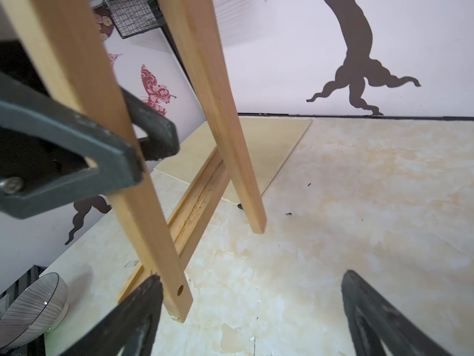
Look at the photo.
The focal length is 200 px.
- In image terms, is the easel @ <54, 25> left of the end effector? Reply YES or NO.
- YES.
- vertical offset of the easel @ <54, 25> from the tool axis in the tool frame in inches? Round it.
- Up 4 inches.
